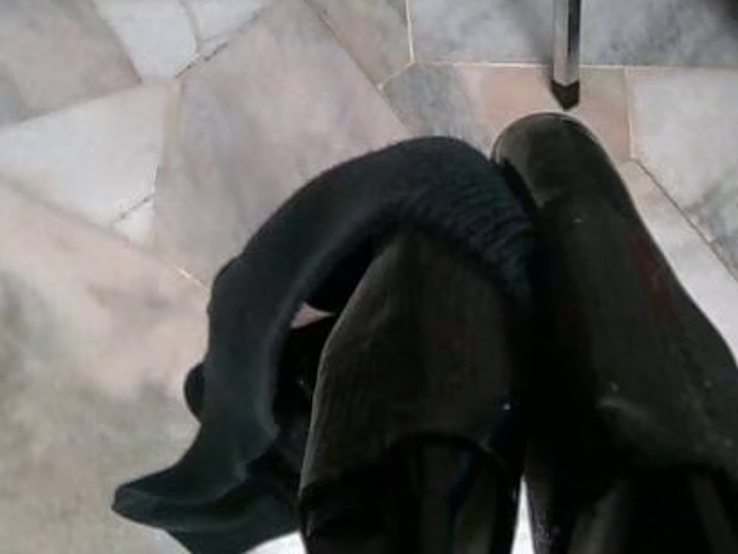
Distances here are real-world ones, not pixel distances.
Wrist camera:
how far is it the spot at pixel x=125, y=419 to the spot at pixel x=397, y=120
approximately 38.9cm

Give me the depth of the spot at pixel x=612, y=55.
approximately 80.5cm

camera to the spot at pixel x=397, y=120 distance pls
approximately 75.1cm

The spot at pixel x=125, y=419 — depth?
approximately 65.4cm

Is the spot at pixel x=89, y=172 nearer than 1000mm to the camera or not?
yes

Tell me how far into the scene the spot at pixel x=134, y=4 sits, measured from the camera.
approximately 74.8cm

